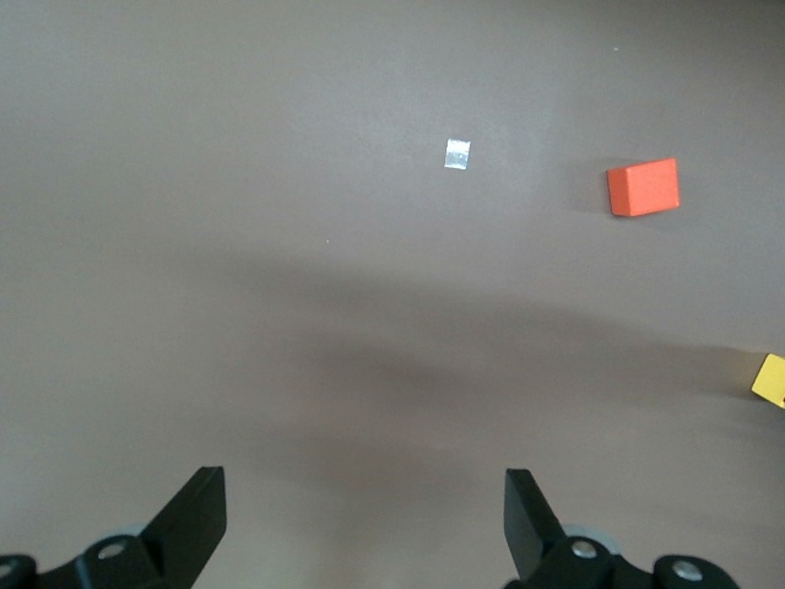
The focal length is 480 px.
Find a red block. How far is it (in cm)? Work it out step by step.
Pixel: (644, 189)
Opposite edges: (640, 163), (648, 213)
Apparent span = sqrt((648 - 640)**2 + (213 - 163)**2) = 51 px
Real span ~ 5.0 cm
Depth = focal length * real span / apparent span = 480 * 5.0 / 51 = 47.1 cm
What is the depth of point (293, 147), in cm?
52.5
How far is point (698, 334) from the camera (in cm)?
55.3
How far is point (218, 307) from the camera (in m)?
0.567
